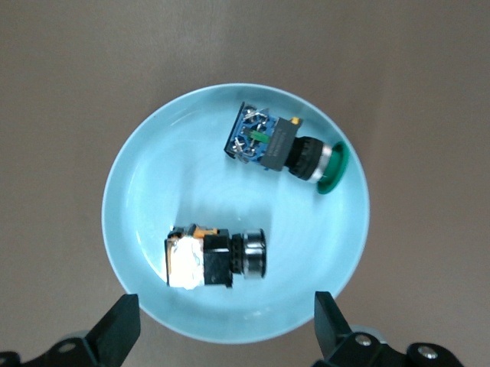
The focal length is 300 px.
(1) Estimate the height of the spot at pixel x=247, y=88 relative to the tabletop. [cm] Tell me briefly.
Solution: Measured up from the tabletop, the spot at pixel x=247, y=88 is at 1.9 centimetres.
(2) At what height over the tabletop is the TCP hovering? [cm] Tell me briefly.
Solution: The fingertips are 6.2 centimetres off the tabletop.
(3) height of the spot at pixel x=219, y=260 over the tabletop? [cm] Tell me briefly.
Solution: The spot at pixel x=219, y=260 is 3.1 centimetres above the tabletop.
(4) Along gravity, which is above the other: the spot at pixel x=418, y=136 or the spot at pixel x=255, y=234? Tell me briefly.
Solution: The one that's higher is the spot at pixel x=255, y=234.
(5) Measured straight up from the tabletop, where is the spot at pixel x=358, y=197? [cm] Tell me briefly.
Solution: Relative to the tabletop, the height of the spot at pixel x=358, y=197 is 1.6 centimetres.
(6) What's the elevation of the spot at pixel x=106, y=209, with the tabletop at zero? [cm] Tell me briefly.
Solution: Measured up from the tabletop, the spot at pixel x=106, y=209 is at 1.9 centimetres.
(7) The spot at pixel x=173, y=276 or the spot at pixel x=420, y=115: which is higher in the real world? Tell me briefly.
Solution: The one that's higher is the spot at pixel x=173, y=276.
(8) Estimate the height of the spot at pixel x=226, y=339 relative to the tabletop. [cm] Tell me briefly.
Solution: The spot at pixel x=226, y=339 is 1.6 centimetres above the tabletop.
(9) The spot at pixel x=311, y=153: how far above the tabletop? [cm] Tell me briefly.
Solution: Measured up from the tabletop, the spot at pixel x=311, y=153 is at 3.0 centimetres.
